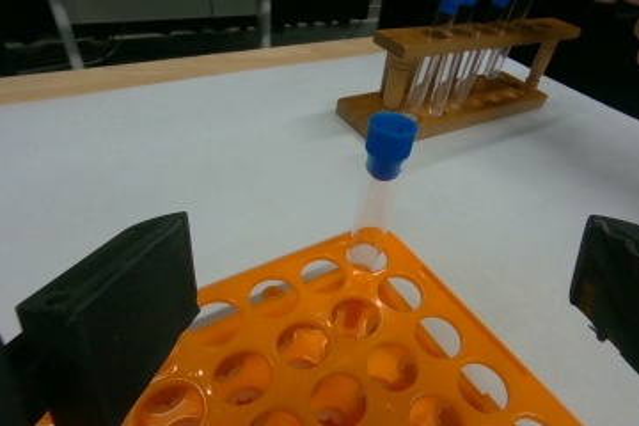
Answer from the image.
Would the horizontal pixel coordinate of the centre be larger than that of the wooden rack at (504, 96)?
no
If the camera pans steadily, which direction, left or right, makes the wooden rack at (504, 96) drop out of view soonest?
left
